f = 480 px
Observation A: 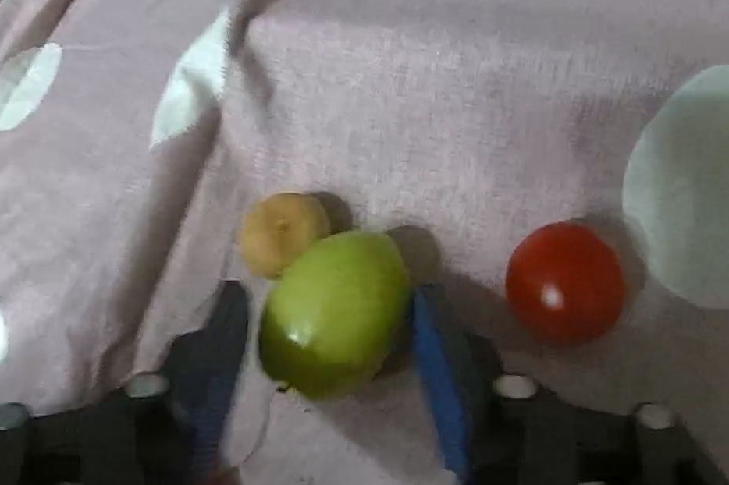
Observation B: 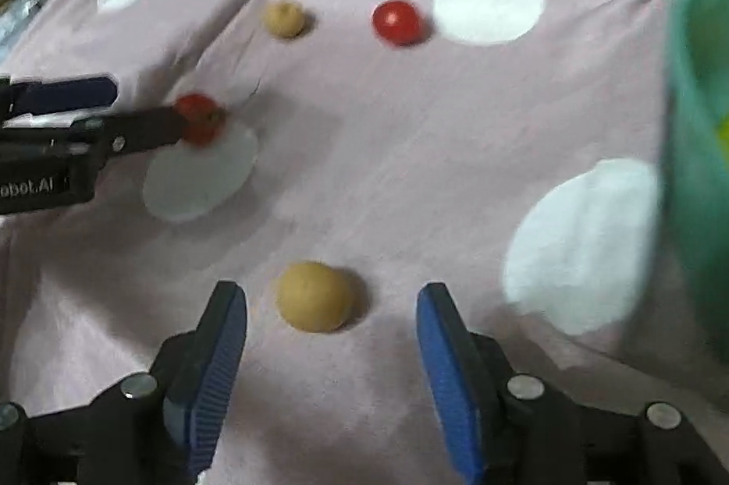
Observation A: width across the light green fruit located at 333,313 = 3.3 centimeters
